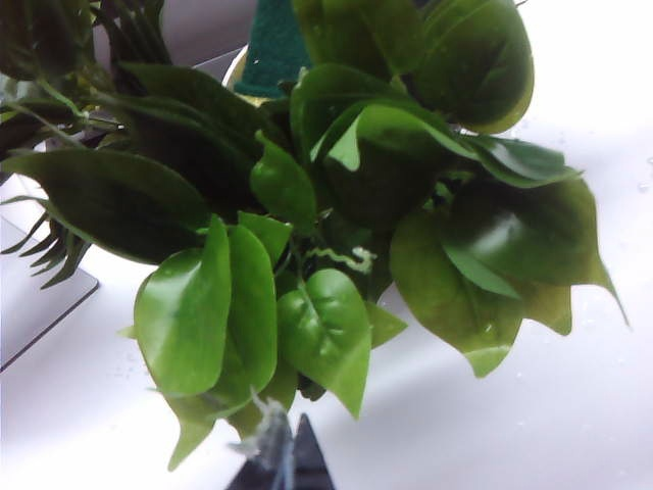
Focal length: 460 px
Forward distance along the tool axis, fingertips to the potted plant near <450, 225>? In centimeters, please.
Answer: Something like 9.2 cm.
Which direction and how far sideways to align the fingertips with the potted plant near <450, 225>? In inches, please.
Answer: About 2.0 in to the right, I think.
